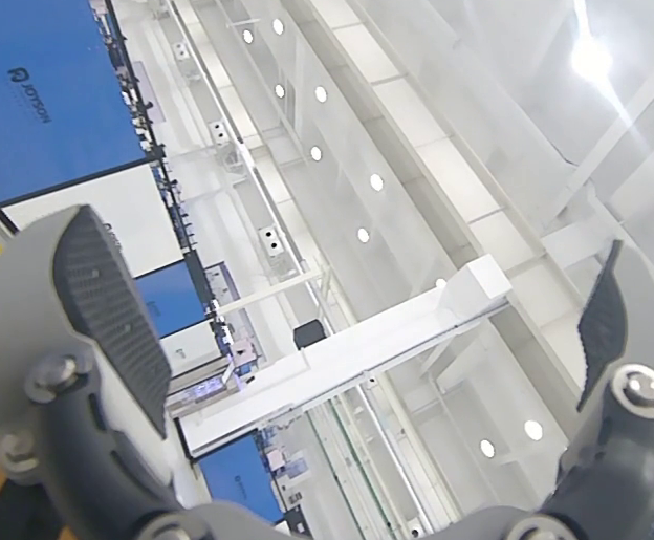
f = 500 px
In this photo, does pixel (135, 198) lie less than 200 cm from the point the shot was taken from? No.
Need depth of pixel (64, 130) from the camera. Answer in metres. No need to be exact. 2.85 m, roughly.
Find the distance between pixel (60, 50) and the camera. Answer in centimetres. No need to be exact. I'd estimate 244 cm.
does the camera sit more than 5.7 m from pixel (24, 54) No.
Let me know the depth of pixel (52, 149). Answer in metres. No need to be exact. I'd say 2.93 m.
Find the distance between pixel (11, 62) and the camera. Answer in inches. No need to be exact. Depth: 94 in.
